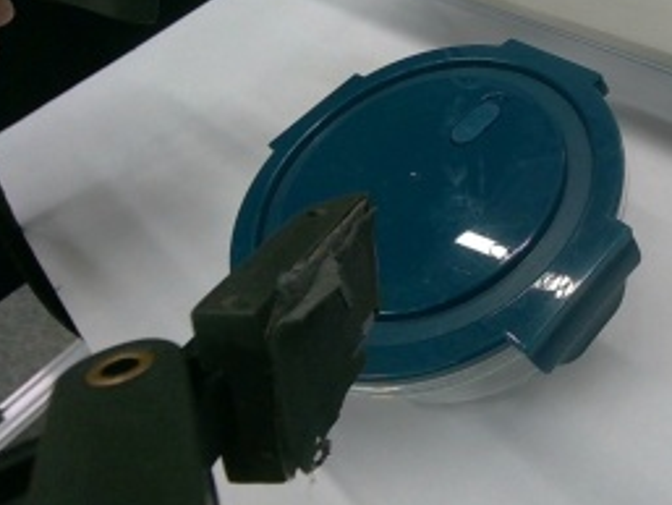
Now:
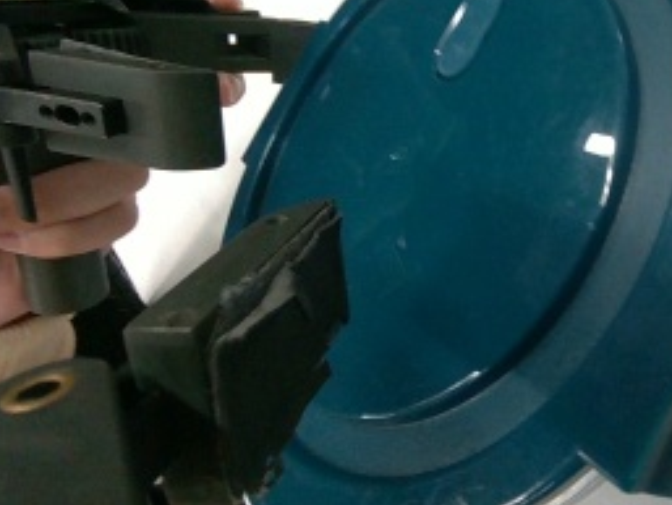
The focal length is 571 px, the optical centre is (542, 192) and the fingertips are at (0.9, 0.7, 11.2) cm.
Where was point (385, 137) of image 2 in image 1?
[404, 162]
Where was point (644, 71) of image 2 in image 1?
[570, 174]
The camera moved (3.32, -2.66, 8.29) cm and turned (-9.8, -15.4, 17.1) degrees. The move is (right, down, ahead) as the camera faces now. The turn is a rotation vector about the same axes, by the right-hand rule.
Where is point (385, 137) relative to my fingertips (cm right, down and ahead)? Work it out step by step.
Same point in image 1: (404, 162)
Lens distortion: small
Corrected for the turn = (404, 162) rotated by (9.8, 15.4, -17.1) degrees = (540, 85)
Parallax in x = 540 − 385 = 155 px
Pixels from centre = 540 − 542 = -2 px
Depth = (focal length × move right − pixels from centre × move ahead) ÷ parallax = (571 × 3.32 − (-2) × 8.29) ÷ 155 = (1895.72 − (-16.58)) ÷ 155 = 1912.3 ÷ 155 = 12.3 cm
Right of the camera = (x − centre x) × depth ÷ focal length = (385 − 542) × 12.3 ÷ 571 = -3.4 cm
Down from the camera = (y − centre y) × depth ÷ focal length = (137 − 192) × 12.3 ÷ 571 = -1.2 cm
From the fingertips = (right, down, depth) − fingertips = (-3.4, -1.2, 12.3) − (0.9, 0.7, 11.2) = (-4.3, -1.9, 1.1) cm
Would closing now pinch that exact spot? no
